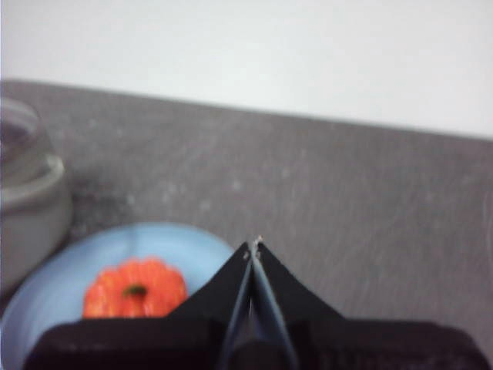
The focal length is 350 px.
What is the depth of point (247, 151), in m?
0.610
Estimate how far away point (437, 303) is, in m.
0.339
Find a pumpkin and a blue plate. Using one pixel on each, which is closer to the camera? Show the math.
Pumpkin: pixel (146, 288), depth ≈ 26.9 cm
Blue plate: pixel (48, 301), depth ≈ 31.7 cm
Compare the depths: 26.9 < 31.7
Answer: pumpkin
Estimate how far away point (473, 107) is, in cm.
69.1
